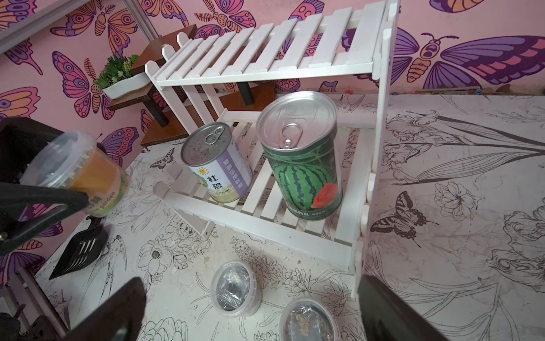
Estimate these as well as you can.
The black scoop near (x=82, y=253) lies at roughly 51.7 cm from the camera.
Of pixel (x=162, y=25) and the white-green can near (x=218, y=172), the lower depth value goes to the white-green can near (x=218, y=172).
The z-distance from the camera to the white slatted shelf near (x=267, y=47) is 24.7 cm.
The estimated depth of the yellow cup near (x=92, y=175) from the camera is 19.2 cm.
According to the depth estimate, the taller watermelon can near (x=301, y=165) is 20.0 cm from the camera.
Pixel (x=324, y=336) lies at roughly 26.9 cm from the camera.
